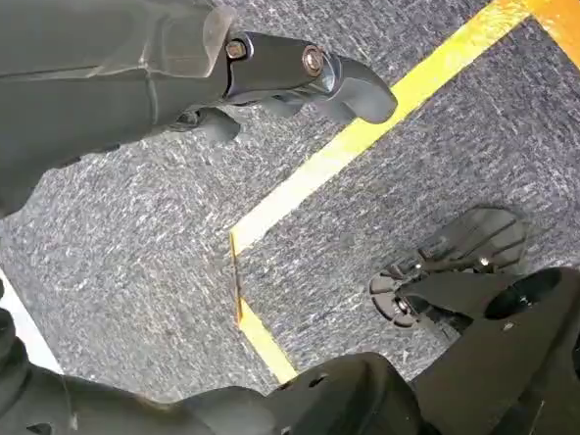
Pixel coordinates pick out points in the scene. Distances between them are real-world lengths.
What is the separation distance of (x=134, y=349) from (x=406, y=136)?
19.07 inches

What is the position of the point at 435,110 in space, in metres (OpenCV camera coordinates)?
(0.152, -0.112, 0.440)

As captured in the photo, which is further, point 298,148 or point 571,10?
point 298,148

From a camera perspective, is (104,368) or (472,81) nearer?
(472,81)

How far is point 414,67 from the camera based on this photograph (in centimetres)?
43.8

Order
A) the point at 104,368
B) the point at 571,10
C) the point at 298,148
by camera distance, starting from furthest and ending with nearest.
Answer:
the point at 104,368 → the point at 298,148 → the point at 571,10

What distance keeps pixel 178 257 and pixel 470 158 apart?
0.378m

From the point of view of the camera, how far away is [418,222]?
46.9cm

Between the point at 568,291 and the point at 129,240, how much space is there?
20.97 inches

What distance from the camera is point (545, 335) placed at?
16.2 cm

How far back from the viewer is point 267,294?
544 millimetres

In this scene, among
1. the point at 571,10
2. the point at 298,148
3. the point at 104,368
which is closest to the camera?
the point at 571,10

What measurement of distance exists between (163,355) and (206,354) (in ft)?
0.239

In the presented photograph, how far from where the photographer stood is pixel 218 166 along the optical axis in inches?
20.58

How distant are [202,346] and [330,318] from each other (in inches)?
7.35

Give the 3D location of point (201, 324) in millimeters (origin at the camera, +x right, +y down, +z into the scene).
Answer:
(-121, 146, 574)

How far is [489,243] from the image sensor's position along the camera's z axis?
0.438 meters

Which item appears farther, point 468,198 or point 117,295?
point 117,295

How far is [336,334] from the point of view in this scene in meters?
0.527

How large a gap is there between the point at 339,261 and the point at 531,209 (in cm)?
21.3

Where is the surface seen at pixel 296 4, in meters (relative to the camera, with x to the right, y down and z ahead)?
(0.007, -0.233, 0.464)

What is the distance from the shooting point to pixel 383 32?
0.441 meters

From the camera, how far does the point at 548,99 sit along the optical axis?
15.71 inches
